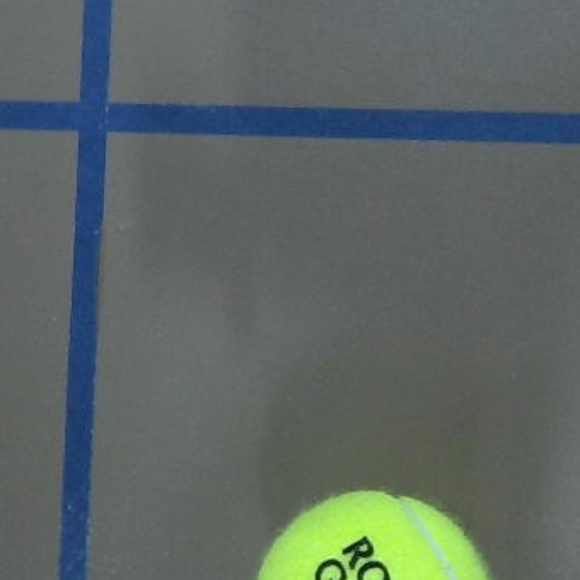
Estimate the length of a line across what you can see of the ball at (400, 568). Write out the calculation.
Real size ≈ 6.3 cm
Opposite edges: (261, 568), (485, 568)
Size in pixels = 485 - 261 = 224 px
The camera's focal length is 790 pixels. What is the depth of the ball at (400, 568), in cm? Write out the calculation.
Distance from the camera = focal length × real size / size in pixels = 790 × 6.3 / 224 = 22.2 cm
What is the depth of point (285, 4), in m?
0.264
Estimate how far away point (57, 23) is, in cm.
27.1
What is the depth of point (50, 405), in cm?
27.2
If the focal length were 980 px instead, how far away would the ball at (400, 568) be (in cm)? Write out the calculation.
Distance from the camera = focal length × real size / size in pixels = 980 × 6.3 / 224 = 27.6 cm
